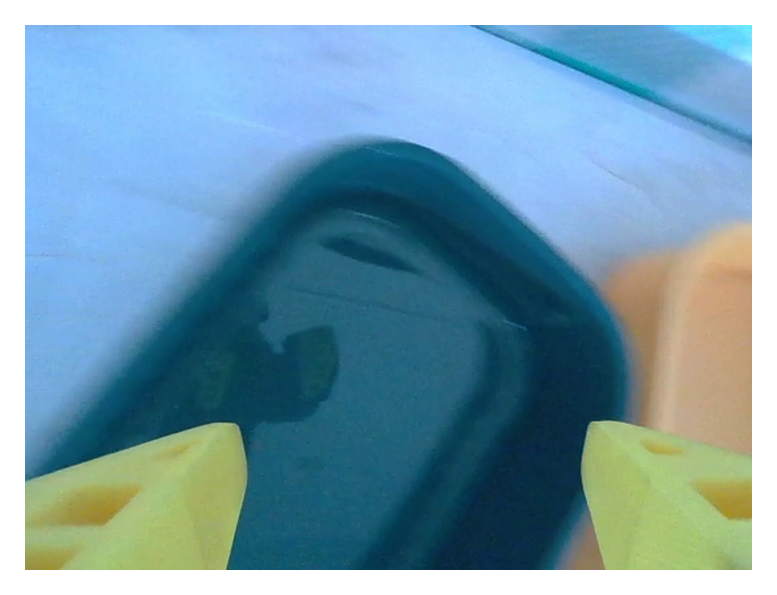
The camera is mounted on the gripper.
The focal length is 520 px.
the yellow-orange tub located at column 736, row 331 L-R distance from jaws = Right by 191 mm
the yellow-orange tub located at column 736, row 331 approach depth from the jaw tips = 183 mm
